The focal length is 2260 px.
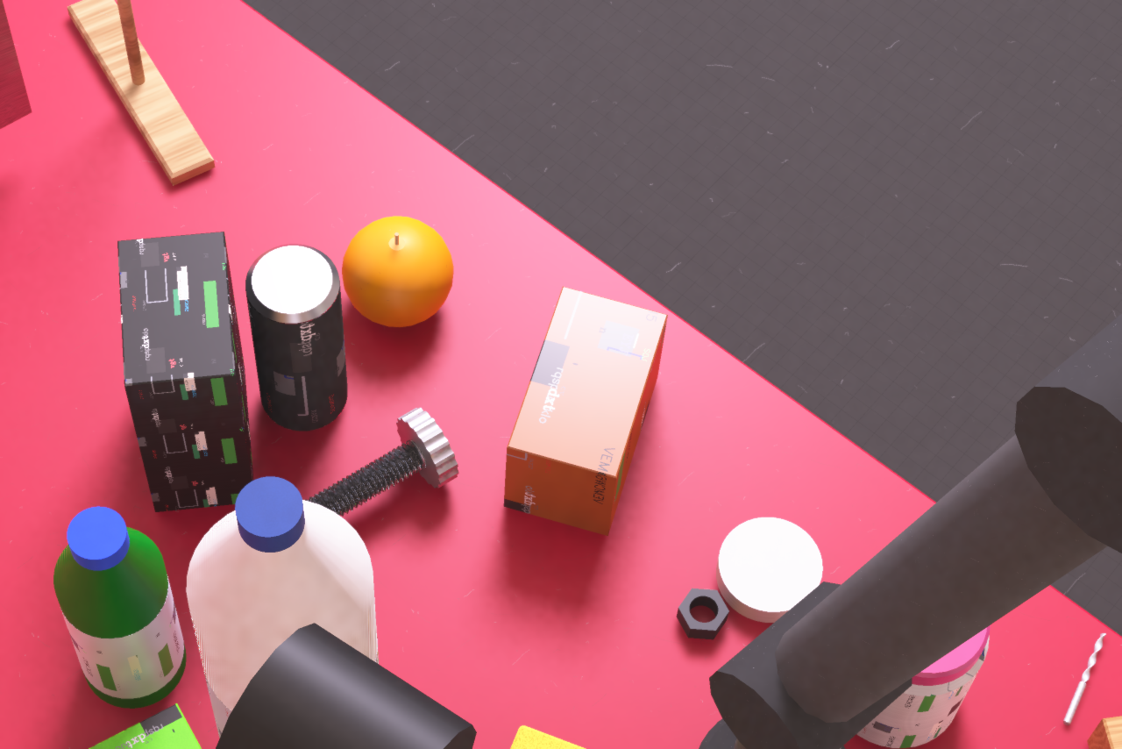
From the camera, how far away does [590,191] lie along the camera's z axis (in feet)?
7.253

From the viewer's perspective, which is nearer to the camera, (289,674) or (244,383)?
(289,674)

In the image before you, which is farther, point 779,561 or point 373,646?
point 779,561

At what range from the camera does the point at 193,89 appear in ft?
4.912

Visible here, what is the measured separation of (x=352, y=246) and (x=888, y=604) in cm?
54.2

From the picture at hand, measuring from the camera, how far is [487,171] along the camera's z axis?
221.7 centimetres

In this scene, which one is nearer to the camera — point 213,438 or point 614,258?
point 213,438

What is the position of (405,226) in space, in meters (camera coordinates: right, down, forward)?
(-0.095, -0.090, 1.377)

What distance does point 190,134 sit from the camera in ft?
4.803

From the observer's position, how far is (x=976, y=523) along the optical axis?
33.14 inches

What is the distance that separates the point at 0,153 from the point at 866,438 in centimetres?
91.9

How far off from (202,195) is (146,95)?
0.082 meters

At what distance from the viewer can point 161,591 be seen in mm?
1192

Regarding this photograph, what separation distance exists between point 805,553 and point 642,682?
0.408 ft

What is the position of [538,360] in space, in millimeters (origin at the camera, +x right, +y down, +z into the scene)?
(-13, -8, 1317)

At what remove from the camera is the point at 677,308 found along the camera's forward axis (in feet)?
7.047

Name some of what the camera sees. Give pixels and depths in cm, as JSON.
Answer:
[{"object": "can", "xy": [298, 336], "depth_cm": 127.1}]

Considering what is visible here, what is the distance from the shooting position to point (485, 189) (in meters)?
1.468
